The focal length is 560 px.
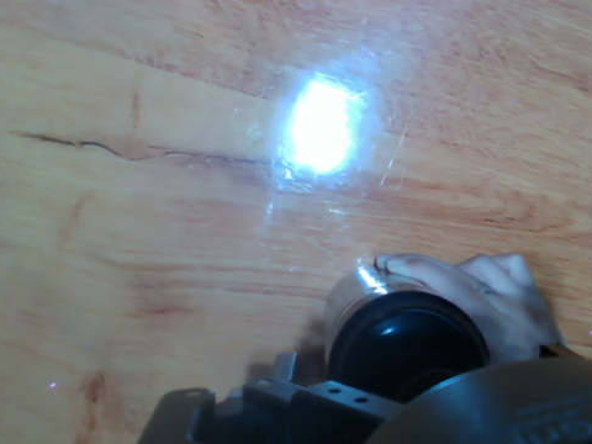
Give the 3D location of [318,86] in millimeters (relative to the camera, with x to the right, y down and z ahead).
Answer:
(14, -80, 329)

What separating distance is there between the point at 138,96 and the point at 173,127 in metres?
0.03

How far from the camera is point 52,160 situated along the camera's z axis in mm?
336

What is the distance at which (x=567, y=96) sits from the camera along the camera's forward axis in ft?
1.06

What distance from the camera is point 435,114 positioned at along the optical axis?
1.070 feet

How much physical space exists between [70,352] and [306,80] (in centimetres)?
21.2

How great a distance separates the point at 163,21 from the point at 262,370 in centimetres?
21.4

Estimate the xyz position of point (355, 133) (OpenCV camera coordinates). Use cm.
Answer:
(3.5, -5.2, 32.8)

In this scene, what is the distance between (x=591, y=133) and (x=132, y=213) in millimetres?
274

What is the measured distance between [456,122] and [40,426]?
0.30 m

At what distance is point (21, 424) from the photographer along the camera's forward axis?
0.34m

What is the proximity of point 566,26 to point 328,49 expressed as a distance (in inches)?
5.52

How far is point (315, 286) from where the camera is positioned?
0.33m

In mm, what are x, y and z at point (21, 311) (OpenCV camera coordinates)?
(-161, 53, 337)

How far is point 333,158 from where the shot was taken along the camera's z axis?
12.95 inches

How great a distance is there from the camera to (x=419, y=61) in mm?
326

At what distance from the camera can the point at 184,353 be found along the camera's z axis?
0.33 m

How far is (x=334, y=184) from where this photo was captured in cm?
32.9
